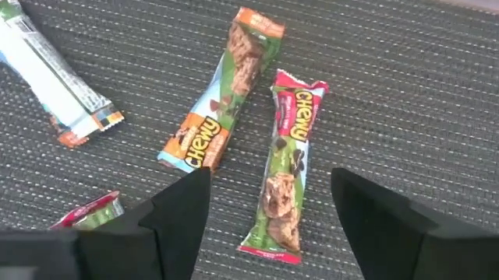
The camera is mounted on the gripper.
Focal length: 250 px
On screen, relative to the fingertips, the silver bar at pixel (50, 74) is higher.
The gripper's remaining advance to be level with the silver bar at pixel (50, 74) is 6.5 centimetres.
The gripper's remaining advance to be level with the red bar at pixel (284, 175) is 3.6 centimetres.
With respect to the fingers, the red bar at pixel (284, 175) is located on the right.
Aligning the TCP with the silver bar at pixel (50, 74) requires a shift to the left.
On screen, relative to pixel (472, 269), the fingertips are higher.
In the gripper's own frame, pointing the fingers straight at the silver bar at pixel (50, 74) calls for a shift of 13.6 centimetres to the left and 3.9 centimetres up.
